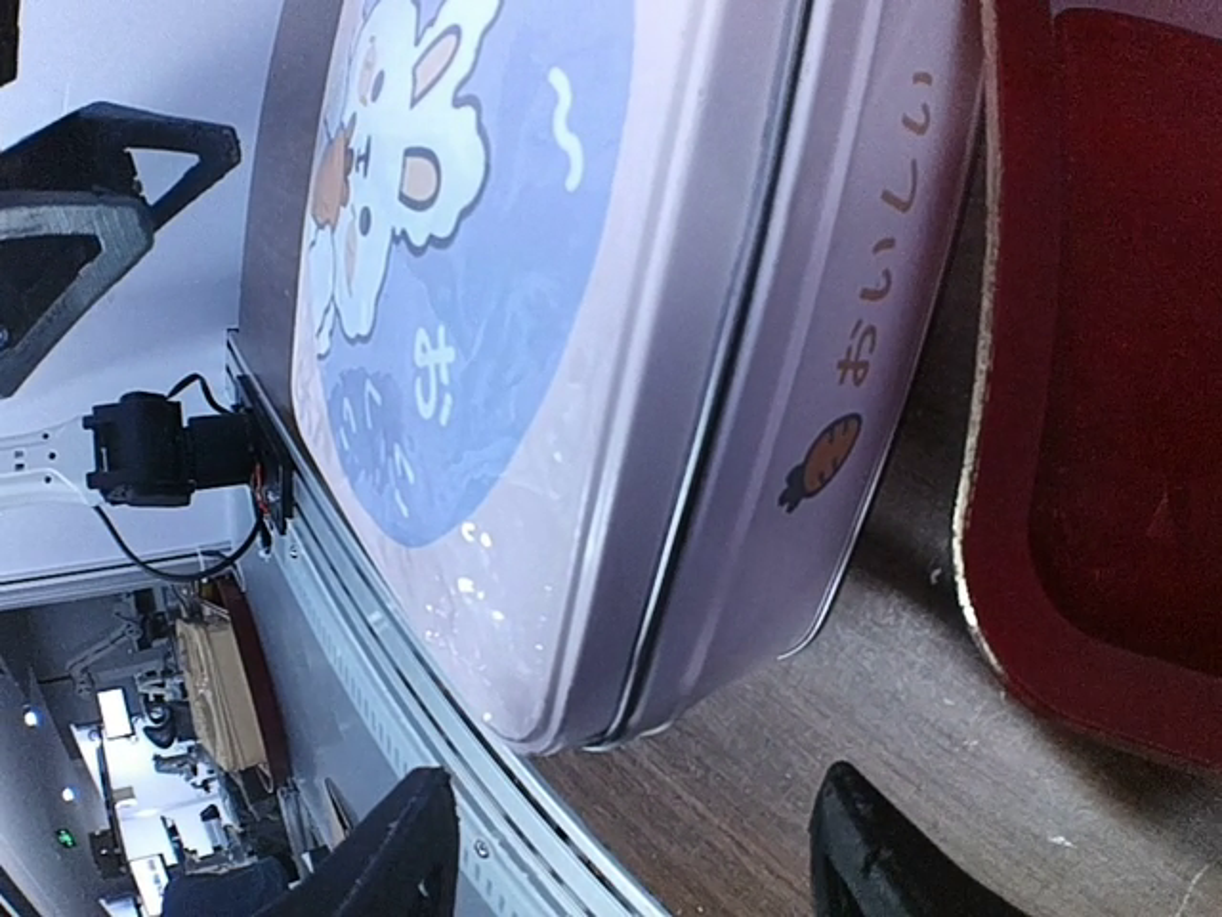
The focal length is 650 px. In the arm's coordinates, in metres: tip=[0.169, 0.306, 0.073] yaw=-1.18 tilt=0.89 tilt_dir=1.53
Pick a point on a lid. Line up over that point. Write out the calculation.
Lid: pixel (541, 176)
Spot straight below the gripper: (837, 681)
Error right in the picture ≈ -0.001 m
Error up in the picture ≈ 0.091 m
Picture right, in the arm's axes = (cos(yaw), sin(yaw)) = (cos(-1.18), sin(-1.18)) = (0.381, -0.925)
Picture up, in the arm's axes = (-sin(yaw), cos(yaw)) = (0.925, 0.381)
Move = error right · picture right + error up · picture up = -0.001 · (0.381, -0.925) + 0.091 · (0.925, 0.381) = (0.084, 0.036) m
Target = tip + move = (0.169, 0.306) + (0.084, 0.036) = (0.253, 0.342) m
Length of the move = √(0.084² + 0.036²) = 0.091 m
Lined up before moving (within 0.02 m)? 0.091 ≥ 0.02, so no
